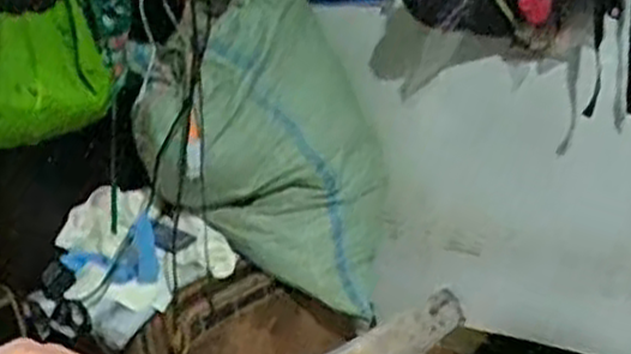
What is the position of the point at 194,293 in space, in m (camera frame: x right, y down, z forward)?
(-0.240, 0.231, 1.791)

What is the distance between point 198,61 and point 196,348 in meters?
0.56

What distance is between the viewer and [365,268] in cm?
197.2

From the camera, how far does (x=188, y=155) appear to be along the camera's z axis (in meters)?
1.78

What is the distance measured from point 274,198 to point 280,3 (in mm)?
405

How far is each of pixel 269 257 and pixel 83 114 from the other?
1.812 feet

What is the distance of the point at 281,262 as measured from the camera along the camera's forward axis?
1858 millimetres

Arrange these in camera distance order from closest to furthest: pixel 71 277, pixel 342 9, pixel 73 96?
pixel 73 96, pixel 71 277, pixel 342 9

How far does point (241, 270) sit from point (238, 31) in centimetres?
48.3

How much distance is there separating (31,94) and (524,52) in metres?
0.98

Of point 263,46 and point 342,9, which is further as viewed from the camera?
point 342,9

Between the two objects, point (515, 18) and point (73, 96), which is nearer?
point (73, 96)

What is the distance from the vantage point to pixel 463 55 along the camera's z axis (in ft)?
6.40

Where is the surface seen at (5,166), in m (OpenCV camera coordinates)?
(-0.595, -0.020, 1.710)

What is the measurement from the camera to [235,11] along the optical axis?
1.77 m

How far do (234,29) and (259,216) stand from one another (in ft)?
1.25

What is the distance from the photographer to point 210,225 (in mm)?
1821

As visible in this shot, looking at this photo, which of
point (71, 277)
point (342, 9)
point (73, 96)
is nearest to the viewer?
point (73, 96)

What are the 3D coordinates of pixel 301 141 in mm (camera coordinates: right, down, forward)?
(-28, -73, 1830)

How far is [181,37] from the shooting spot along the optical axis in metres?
1.69

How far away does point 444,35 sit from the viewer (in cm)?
189.8

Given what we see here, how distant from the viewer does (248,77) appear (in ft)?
5.91
